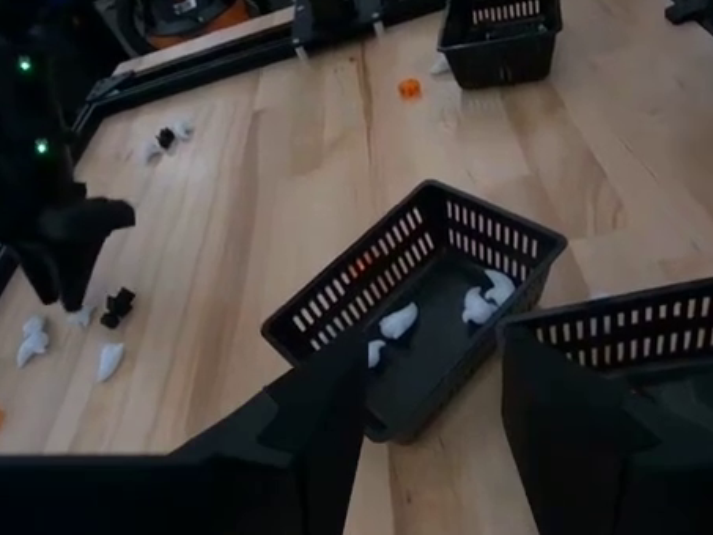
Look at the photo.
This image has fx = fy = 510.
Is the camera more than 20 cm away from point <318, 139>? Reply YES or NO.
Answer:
YES
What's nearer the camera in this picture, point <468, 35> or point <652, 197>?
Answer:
Point <652, 197>
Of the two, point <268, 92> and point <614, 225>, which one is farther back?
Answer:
Point <268, 92>
